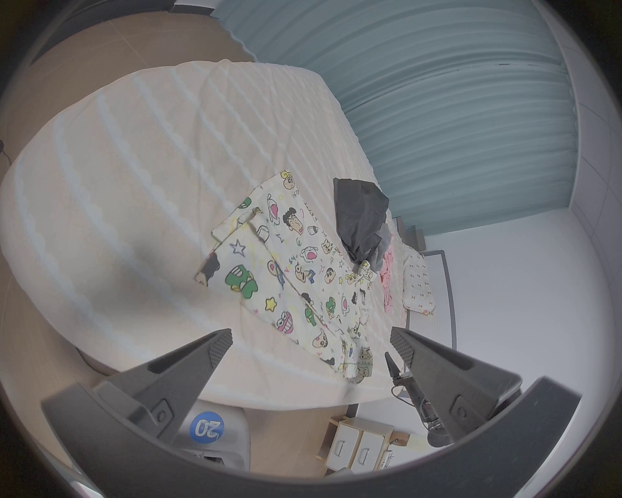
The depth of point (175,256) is 7 inches.
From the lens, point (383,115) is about 43 inches away.
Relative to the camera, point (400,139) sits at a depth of 47 inches.
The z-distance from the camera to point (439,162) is 48 inches.
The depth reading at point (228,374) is 8 inches.
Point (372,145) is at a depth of 52 inches.
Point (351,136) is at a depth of 37 inches.
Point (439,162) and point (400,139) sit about 18 inches from each other.
